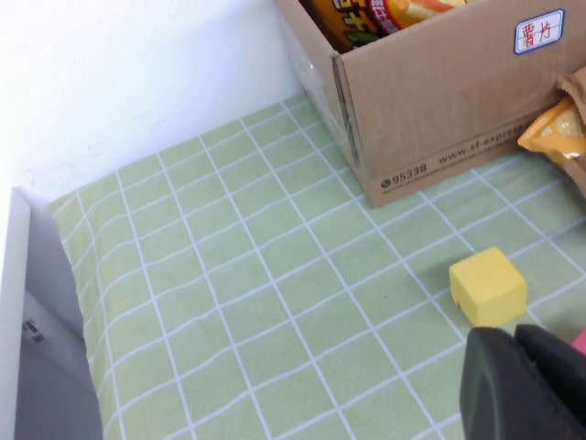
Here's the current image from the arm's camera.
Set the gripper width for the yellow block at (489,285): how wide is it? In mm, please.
53
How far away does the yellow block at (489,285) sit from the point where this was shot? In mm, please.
372
